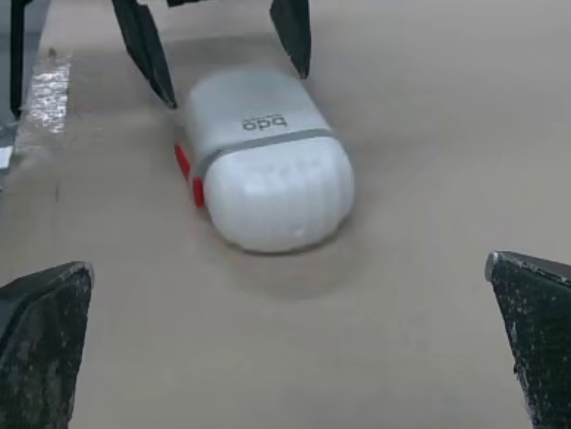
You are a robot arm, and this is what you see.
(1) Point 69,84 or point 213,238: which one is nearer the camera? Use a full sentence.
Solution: Looking at point 69,84 and point 213,238, what sits nearer the lens is point 213,238.
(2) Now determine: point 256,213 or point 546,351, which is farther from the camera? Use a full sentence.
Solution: Comparing point 546,351 and point 256,213, the more distant object is point 256,213.
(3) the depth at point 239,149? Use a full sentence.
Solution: The camera is separated from point 239,149 by 9.5 inches.
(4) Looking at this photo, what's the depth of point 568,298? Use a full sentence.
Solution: The depth of point 568,298 is 3.1 inches.
